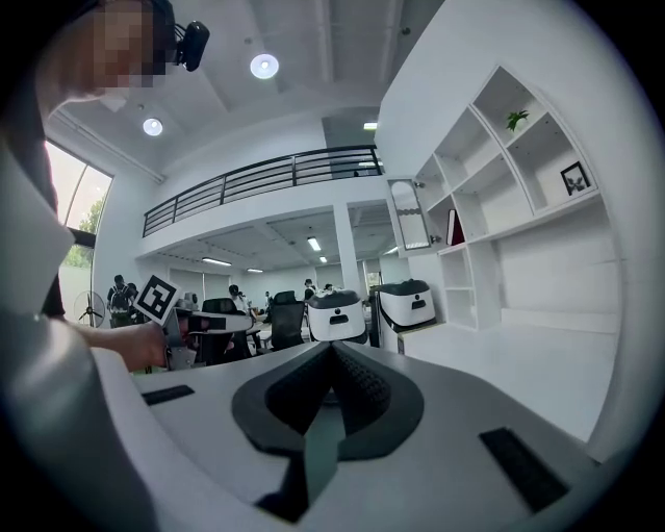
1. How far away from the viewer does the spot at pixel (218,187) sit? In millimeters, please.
Estimated at 2703 mm.
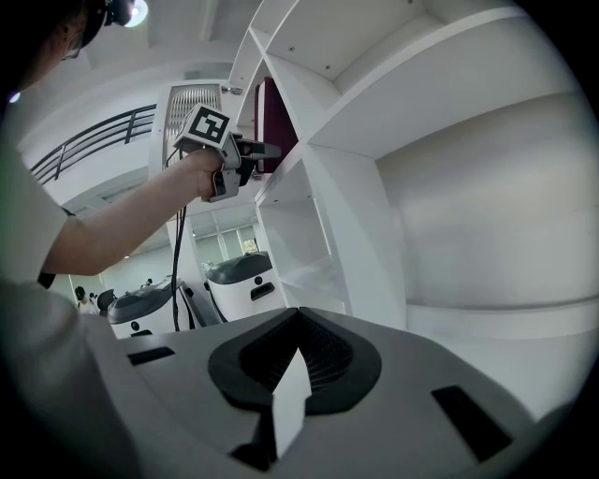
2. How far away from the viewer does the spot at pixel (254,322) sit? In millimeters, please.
Estimated at 81 mm.
